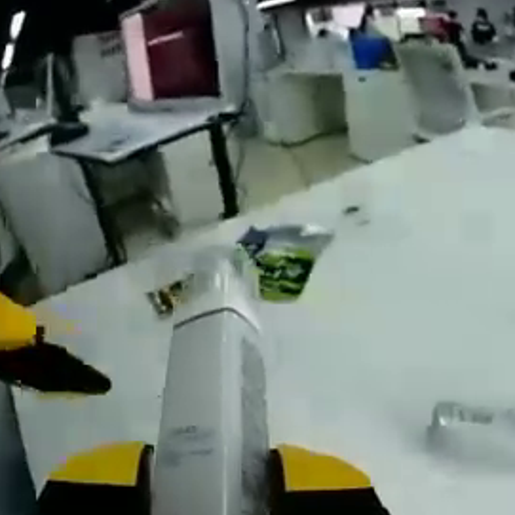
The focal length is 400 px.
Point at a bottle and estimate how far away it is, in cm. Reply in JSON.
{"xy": [213, 415], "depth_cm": 10.0}
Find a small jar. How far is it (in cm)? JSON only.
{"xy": [493, 430], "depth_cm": 17.5}
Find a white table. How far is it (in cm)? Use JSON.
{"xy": [493, 263], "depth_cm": 35.6}
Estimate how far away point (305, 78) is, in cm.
329.5
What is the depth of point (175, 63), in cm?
70.5
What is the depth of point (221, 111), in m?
0.648
